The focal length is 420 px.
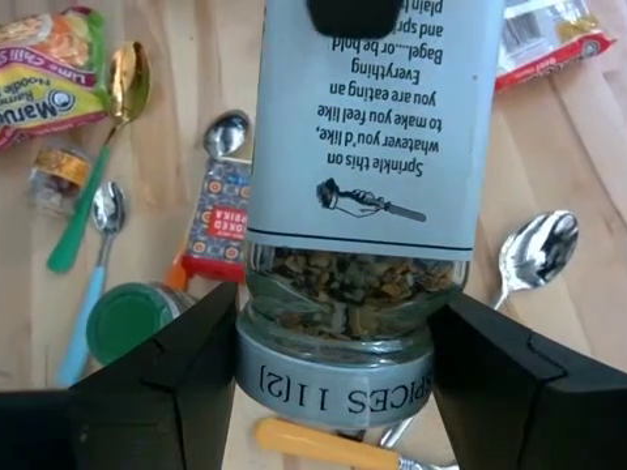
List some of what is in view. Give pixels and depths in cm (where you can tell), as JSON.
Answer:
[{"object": "grey lid", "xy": [329, 389], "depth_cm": 7.8}, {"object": "glass spice jar", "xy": [366, 156]}]

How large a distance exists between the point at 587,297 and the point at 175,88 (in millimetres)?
365

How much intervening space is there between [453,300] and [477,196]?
0.028 meters

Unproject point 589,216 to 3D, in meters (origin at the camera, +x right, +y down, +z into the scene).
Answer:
(0.203, -0.014, 0.320)

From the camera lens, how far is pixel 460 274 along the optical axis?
8.2 cm

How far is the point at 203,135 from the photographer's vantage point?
357 mm

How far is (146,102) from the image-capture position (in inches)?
14.50

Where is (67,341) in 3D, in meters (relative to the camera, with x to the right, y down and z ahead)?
(-0.187, 0.081, 0.314)

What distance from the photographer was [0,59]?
1.082ft

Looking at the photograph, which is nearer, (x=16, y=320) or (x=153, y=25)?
(x=16, y=320)

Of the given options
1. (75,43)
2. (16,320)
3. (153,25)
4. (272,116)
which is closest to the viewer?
(272,116)

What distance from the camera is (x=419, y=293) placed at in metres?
0.079

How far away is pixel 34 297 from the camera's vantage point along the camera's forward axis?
32.5 centimetres

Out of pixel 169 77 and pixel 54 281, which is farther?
pixel 169 77

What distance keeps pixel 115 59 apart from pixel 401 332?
371mm

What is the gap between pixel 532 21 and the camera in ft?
1.065

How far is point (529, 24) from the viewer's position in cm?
32.5

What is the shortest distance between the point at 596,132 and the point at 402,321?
34.2 centimetres
